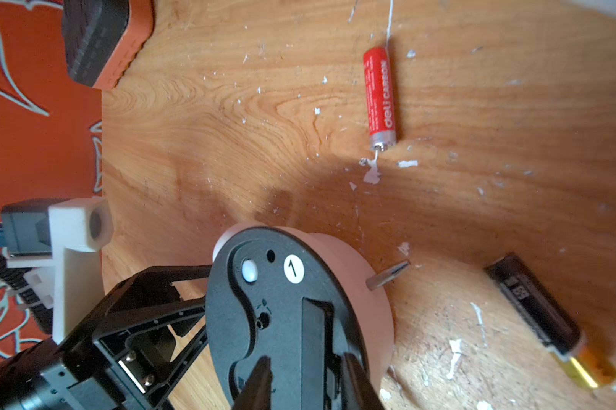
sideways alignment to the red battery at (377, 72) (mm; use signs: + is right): 35
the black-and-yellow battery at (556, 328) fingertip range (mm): 94
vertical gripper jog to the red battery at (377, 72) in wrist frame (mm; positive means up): 94
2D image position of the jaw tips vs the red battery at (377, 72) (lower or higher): lower
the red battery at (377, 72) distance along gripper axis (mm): 90
